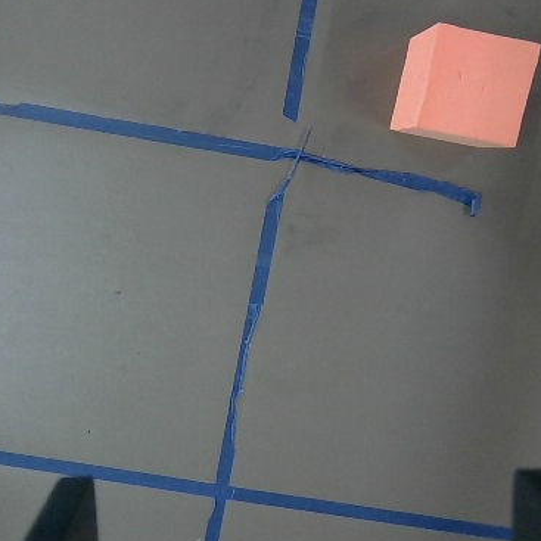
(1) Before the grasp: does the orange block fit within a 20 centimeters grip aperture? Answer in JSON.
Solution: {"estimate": true}
